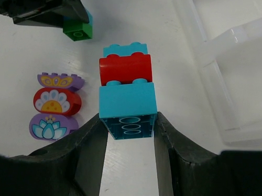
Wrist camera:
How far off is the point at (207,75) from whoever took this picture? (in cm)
approx. 27.6 centimetres
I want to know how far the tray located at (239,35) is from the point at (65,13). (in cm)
approx. 20.6 centimetres
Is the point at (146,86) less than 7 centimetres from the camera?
no
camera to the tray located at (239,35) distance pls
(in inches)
approx. 9.2 inches
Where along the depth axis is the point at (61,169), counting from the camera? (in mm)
approx. 63 millimetres
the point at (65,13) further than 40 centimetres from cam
no
